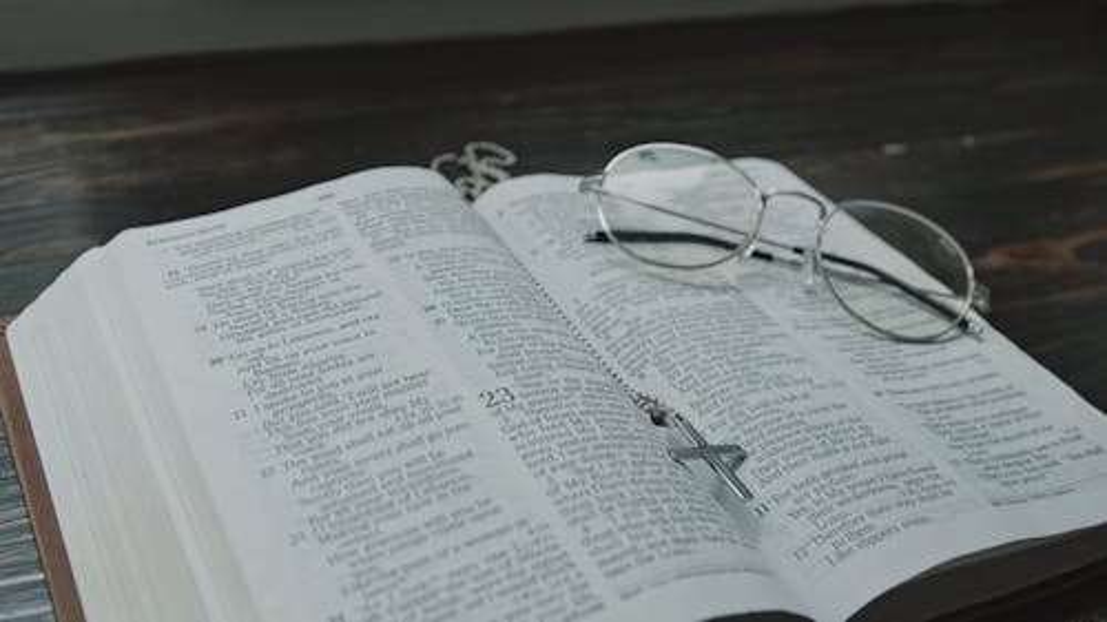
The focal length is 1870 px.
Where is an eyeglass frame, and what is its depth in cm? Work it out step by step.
Location: (809, 253)
Endpoints: (583, 178), (986, 306)
Size in the image = √((986 - 583)² + (306 - 178)²) = 423 px
Physical size ≈ 13.1 cm
Distance = focal length · physical size / size in the image = 1870 · 13.1 / 423 = 57.9 cm
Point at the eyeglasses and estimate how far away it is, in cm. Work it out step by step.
Location: (731, 226)
Endpoints: (585, 178), (984, 297)
Size in the image = √((984 - 585)² + (297 - 178)²) = 416 px
Physical size ≈ 13.3 cm
Distance = focal length · physical size / size in the image = 1870 · 13.3 / 416 = 59.8 cm
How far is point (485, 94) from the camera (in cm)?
69.0
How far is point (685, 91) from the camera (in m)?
0.71
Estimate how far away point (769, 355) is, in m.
0.53
